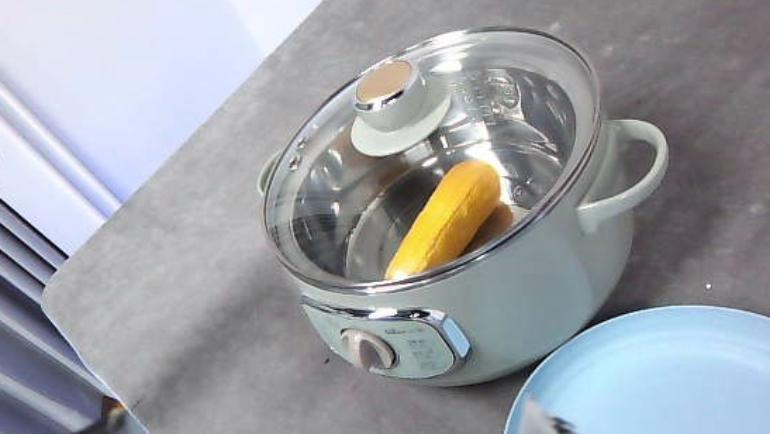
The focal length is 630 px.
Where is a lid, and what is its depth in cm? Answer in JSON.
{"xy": [432, 154], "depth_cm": 52.3}
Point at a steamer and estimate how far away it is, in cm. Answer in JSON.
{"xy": [461, 309], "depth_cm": 38.2}
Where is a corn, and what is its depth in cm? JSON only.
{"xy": [442, 219], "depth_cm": 45.5}
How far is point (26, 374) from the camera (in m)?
1.626
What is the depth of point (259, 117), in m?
0.852
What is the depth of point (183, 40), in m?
1.505
